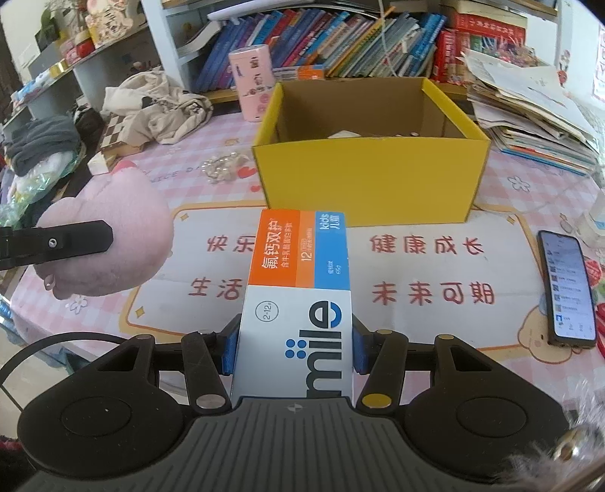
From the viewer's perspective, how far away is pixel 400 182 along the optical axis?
0.883ft

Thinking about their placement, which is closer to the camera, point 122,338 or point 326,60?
point 122,338

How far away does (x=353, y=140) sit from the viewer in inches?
9.34

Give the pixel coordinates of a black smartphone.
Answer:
(567, 288)

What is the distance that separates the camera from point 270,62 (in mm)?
483

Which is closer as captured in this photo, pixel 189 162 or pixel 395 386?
pixel 395 386

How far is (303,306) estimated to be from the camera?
118 mm

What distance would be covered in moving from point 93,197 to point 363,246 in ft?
0.869

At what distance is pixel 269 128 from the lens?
297 mm

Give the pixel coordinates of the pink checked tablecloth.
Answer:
[529, 182]

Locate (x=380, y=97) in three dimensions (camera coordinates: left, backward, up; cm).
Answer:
(-14.0, -38.5, 24.6)

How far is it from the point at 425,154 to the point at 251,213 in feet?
0.752

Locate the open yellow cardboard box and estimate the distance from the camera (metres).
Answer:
(367, 178), 0.271 metres

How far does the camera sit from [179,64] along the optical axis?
0.538 meters

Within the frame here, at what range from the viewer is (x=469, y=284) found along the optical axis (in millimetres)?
255

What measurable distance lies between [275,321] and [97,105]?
1042 mm

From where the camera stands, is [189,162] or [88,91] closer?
[189,162]

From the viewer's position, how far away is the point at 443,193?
0.275 m

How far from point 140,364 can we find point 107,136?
74.9 cm

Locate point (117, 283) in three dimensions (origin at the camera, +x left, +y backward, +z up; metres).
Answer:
(0.108, -0.151, -0.020)
